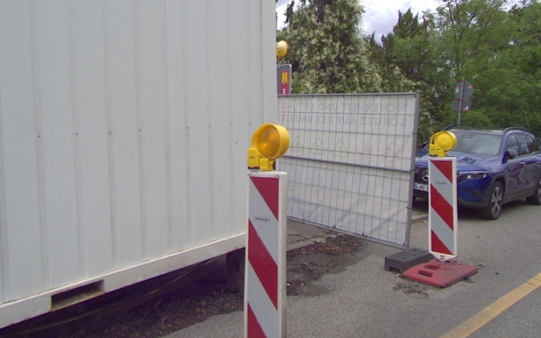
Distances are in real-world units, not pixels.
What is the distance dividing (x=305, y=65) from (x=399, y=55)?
25.3 feet

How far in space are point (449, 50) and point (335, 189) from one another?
51.9ft

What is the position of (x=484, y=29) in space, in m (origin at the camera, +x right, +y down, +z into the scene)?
(9.02, -5.73, 18.65)

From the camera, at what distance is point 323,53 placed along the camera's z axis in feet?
48.3

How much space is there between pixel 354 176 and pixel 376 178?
1.00ft

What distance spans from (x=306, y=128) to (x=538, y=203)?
683 centimetres

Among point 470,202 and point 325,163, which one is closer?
point 325,163

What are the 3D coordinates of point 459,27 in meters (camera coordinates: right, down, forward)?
(8.49, -6.17, 19.74)

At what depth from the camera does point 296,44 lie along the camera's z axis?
624 inches

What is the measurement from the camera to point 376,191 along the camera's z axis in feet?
18.2

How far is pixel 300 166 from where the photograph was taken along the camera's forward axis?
6338mm

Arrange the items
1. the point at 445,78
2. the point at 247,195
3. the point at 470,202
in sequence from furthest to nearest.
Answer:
the point at 445,78 > the point at 470,202 > the point at 247,195

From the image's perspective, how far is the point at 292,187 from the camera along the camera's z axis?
6454mm

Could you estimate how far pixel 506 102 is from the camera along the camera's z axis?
66.2 feet

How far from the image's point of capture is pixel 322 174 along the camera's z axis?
20.0 feet

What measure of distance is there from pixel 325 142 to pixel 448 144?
18.2ft

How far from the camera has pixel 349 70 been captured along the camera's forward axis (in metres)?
15.0

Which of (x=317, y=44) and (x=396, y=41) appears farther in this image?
(x=396, y=41)

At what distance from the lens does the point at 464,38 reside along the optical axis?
19.0 meters

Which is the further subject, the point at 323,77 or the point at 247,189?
the point at 323,77

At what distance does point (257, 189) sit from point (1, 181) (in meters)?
4.83

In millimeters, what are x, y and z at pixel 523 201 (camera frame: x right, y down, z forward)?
(5645, 672, 10335)

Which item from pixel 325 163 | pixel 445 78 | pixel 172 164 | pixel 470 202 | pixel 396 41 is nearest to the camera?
pixel 172 164
